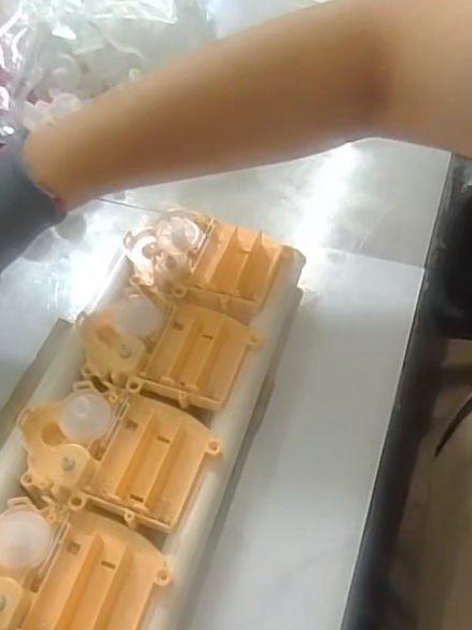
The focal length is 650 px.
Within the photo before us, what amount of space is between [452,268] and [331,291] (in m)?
0.31

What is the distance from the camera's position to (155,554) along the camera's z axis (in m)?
0.31

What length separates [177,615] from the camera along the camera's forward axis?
0.960 feet

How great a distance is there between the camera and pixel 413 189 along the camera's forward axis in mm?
491

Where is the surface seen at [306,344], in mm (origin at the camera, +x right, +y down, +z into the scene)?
(45, 19, 430)

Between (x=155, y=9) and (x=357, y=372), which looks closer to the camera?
(x=357, y=372)

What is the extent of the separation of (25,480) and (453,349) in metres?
0.44

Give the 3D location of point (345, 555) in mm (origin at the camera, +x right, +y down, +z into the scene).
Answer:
(55, 123, 333)

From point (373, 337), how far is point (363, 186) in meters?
0.13

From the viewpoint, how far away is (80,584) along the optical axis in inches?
11.74

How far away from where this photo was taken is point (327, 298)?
0.45m

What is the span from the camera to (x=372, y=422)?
39.2 cm

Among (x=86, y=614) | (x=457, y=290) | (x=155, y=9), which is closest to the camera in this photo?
(x=86, y=614)

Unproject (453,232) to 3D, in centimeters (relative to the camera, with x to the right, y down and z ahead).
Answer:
(22.0, -8.4, 70.1)

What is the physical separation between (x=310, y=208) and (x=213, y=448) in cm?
23.7

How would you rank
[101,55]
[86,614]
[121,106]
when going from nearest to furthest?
[86,614]
[121,106]
[101,55]

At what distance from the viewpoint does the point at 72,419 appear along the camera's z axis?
0.34 m

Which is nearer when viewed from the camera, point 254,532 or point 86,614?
point 86,614

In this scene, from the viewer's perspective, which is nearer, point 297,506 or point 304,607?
point 304,607

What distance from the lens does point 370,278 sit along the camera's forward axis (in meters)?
0.46

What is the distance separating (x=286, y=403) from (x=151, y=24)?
28.8cm

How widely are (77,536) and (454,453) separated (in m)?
0.25

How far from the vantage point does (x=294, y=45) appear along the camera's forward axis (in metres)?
0.32
